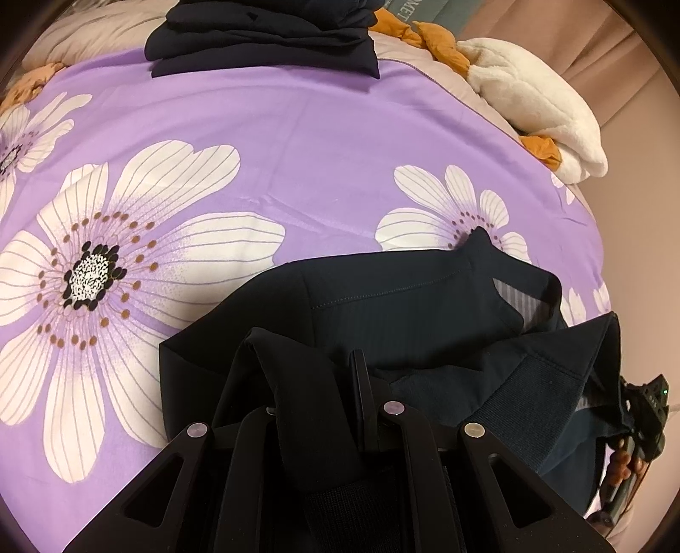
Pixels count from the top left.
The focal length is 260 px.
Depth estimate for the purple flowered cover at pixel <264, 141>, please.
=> 7.4 in
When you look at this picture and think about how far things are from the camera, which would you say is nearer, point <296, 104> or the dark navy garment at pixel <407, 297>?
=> the dark navy garment at pixel <407, 297>
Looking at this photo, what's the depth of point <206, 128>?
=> 6.8 in
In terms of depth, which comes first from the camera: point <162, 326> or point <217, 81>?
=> point <162, 326>
